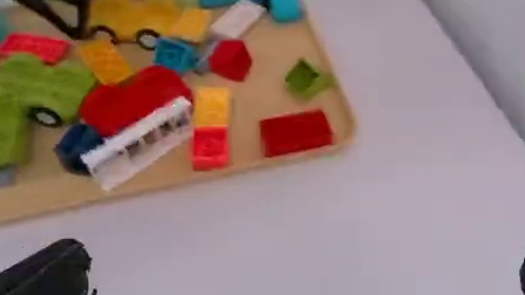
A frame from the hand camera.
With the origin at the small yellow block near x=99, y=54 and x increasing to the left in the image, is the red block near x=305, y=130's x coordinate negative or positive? negative
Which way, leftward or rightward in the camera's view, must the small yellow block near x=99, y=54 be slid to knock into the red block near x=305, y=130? rightward
